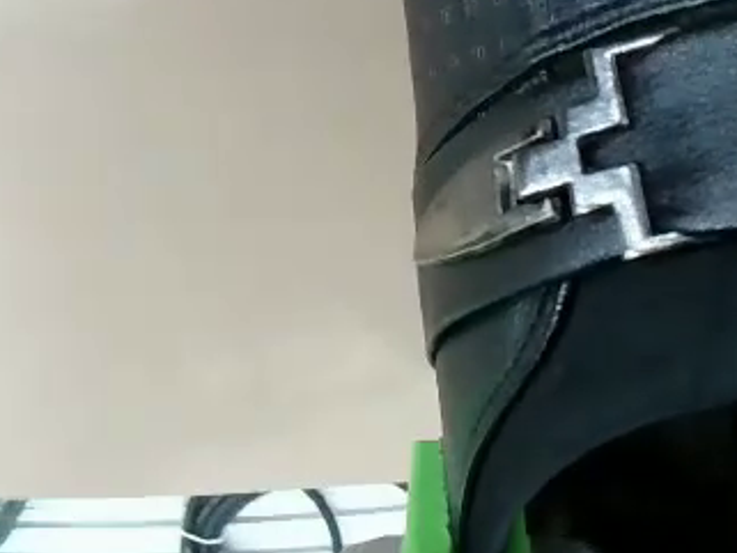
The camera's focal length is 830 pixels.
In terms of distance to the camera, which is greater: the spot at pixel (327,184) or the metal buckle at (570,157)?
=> spot at pixel (327,184)
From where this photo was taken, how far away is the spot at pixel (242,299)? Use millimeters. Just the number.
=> 250
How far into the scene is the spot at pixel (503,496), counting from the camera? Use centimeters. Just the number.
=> 9.4
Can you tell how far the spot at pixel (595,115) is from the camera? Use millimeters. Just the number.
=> 79
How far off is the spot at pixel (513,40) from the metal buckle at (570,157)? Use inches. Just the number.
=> 0.6
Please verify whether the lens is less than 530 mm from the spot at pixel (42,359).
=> Yes.
